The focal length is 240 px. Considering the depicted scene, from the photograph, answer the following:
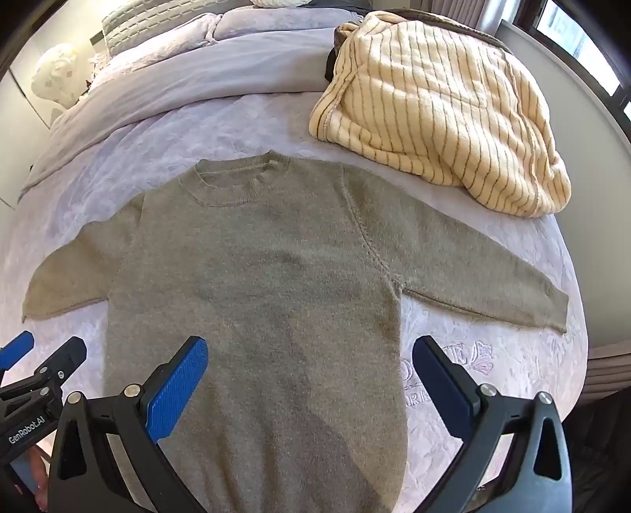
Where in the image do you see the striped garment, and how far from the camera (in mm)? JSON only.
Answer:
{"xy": [434, 111], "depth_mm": 256}

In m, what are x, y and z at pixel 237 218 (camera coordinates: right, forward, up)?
(-0.104, 0.316, 0.070)

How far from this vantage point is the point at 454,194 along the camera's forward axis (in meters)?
0.33

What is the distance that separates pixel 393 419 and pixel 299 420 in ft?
0.36

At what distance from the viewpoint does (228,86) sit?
0.41m

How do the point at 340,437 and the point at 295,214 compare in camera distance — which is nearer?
the point at 340,437

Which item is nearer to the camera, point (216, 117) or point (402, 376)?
point (402, 376)

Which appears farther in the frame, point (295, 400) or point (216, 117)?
point (216, 117)

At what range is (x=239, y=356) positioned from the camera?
26.1 centimetres

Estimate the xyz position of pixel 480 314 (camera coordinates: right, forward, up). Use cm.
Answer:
(23.5, 28.3, -6.3)

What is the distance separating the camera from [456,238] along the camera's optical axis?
1.014ft

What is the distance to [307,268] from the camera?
29.9 cm

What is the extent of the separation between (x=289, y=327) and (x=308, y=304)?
0.04 m

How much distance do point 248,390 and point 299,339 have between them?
0.09 metres

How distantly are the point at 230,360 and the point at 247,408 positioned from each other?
0.06 meters

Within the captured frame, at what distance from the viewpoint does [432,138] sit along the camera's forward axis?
0.28 meters

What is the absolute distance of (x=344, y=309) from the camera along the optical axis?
28.3 centimetres

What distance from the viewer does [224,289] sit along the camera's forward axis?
0.943 ft
